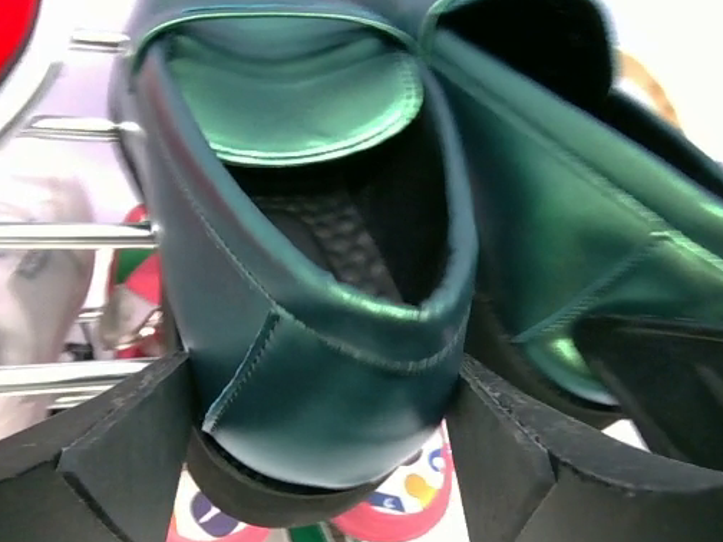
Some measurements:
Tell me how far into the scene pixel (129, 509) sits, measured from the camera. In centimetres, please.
Close to 11.0 centimetres.
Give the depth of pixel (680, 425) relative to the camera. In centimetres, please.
About 14.9 centimetres.
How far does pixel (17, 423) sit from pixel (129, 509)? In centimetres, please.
Around 19.5 centimetres, point to point.
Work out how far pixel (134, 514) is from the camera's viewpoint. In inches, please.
4.4 inches.
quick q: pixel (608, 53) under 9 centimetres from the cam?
No.
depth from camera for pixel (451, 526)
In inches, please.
It's about 21.2 inches away.
